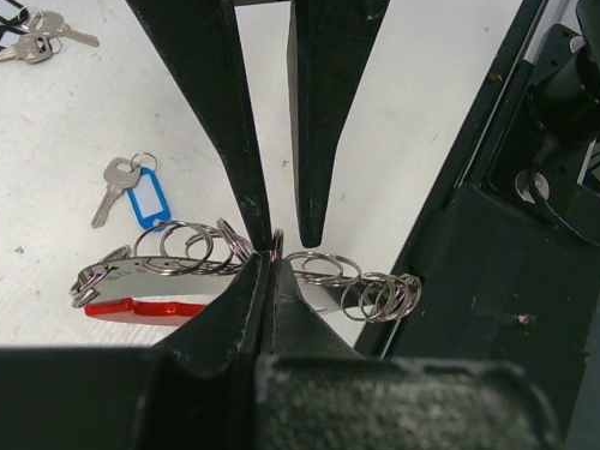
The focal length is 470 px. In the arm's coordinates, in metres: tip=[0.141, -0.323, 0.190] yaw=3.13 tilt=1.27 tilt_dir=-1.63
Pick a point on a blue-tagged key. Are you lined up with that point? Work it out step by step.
Blue-tagged key: pixel (147, 196)
Going straight down, the gripper lands at: (235, 336)
Gap right in the picture ≈ -0.067 m
Gap up in the picture ≈ 0.091 m
Picture right, in the arm's axes = (cos(yaw), sin(yaw)) = (cos(3.13), sin(3.13)) = (-1.000, 0.012)
Picture up, in the arm's axes = (-sin(yaw), cos(yaw)) = (-0.012, -1.000)
Move = gap right × picture right + gap up × picture up = -0.067 × (-1.000, 0.012) + 0.091 × (-0.012, -1.000) = (0.066, -0.092) m
Goal = tip + move = (0.141, -0.323) + (0.066, -0.092) = (0.207, -0.415) m
Distance to move = √(0.066² + (-0.092)²) = 0.113 m
Lined up (within 0.02 m)? 0.113 ≥ 0.02, so no
